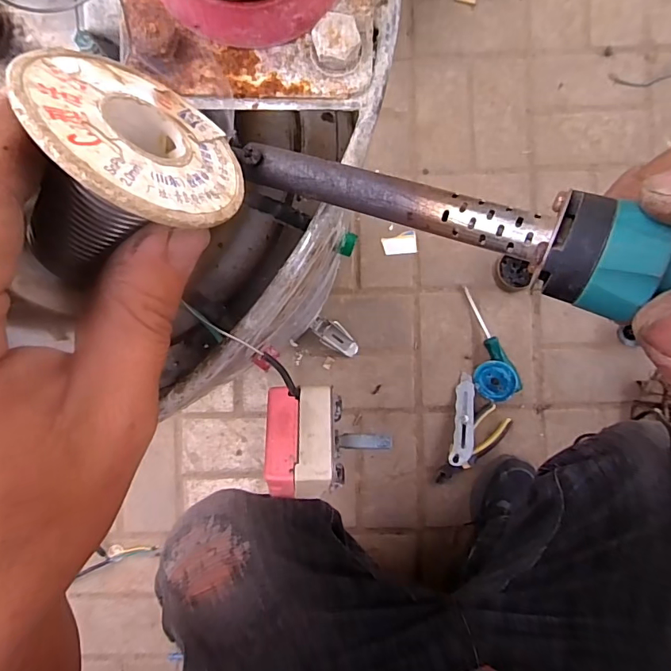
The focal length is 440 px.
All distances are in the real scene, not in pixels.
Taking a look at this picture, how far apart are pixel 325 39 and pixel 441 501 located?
71.0 centimetres

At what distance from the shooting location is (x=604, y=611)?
0.362 metres

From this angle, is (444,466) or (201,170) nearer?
(201,170)

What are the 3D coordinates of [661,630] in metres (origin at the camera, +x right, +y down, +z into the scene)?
(0.254, 0.230, 0.346)

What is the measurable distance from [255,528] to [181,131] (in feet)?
1.002

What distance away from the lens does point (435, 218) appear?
119mm

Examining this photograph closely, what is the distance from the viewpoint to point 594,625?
367 millimetres

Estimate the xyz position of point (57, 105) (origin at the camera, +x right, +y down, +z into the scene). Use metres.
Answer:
(-0.059, -0.049, 0.094)

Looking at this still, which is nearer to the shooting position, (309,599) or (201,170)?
(201,170)

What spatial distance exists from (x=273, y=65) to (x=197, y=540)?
327mm

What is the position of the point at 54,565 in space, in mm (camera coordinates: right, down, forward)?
(-68, 56, 107)

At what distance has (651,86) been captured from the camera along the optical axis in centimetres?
71.8

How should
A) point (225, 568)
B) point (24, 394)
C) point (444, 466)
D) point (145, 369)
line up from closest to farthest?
point (24, 394), point (145, 369), point (225, 568), point (444, 466)

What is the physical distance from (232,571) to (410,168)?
0.649 m

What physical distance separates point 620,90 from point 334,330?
24.06 inches

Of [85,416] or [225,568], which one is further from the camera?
[225,568]

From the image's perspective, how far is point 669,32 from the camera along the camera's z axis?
71.5cm

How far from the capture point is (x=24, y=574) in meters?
0.101

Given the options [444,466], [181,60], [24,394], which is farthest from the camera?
[444,466]

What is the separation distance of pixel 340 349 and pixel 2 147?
0.646 m

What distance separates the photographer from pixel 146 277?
11.3 centimetres

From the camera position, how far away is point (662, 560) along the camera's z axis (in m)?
0.331

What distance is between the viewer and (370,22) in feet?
0.487
